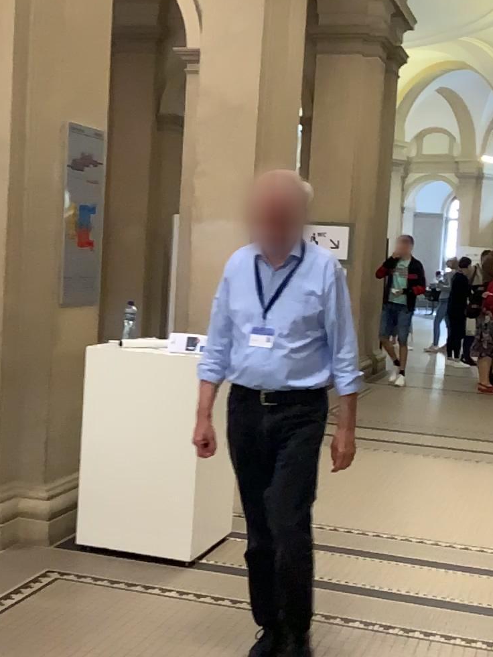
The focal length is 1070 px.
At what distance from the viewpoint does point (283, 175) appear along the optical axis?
12.2 feet

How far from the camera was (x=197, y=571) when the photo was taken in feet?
16.1

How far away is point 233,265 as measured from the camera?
3935 mm

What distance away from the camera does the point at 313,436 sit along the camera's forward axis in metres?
3.79

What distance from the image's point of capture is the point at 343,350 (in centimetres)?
390
